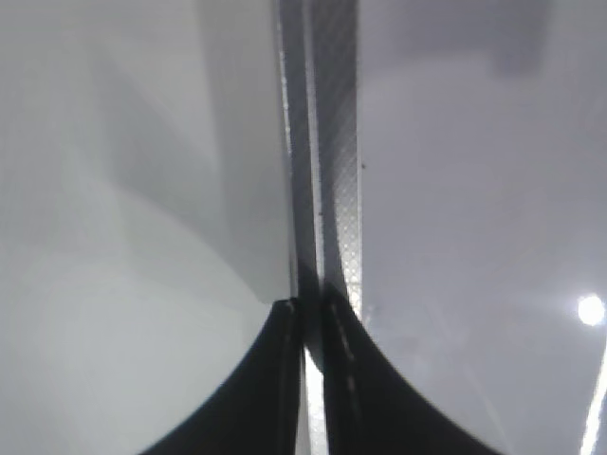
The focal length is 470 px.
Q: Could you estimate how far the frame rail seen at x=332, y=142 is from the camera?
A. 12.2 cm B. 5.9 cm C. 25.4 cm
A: A
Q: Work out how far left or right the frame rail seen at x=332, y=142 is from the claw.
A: 0.5 cm right.
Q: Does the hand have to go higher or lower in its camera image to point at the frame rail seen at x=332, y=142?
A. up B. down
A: A
